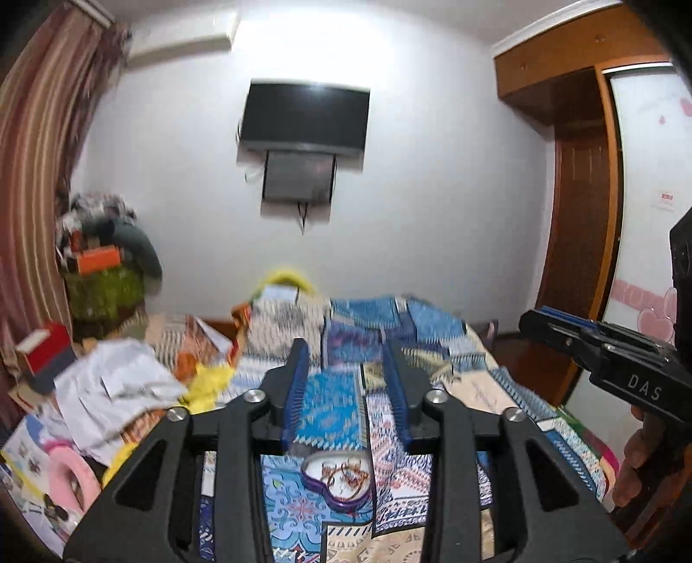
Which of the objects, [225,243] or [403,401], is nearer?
[403,401]

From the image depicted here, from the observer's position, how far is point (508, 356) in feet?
6.12

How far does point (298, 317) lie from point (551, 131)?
8.545 feet

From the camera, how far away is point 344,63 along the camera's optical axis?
51.08 inches

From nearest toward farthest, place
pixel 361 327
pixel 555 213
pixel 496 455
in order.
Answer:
pixel 496 455
pixel 361 327
pixel 555 213

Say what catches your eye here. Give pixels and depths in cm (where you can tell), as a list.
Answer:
- heart-shaped purple jewelry tray [341, 497]: 25.0 cm
- wardrobe [583, 195]
- red box [43, 346]

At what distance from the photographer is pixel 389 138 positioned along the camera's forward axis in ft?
4.87

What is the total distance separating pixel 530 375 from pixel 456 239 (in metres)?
1.21

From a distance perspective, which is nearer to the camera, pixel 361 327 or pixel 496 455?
pixel 496 455

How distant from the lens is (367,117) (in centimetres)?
137.0

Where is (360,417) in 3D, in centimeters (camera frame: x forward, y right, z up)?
(43.1, 2.5, -24.6)

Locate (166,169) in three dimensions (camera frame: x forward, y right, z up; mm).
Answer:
(1289, -1137, 695)

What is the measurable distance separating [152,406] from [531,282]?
265.3 cm

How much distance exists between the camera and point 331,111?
1.33m

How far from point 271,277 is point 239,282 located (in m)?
0.21

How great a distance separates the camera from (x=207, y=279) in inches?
60.01

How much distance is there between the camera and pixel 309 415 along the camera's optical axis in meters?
0.42

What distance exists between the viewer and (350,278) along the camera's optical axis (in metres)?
1.69
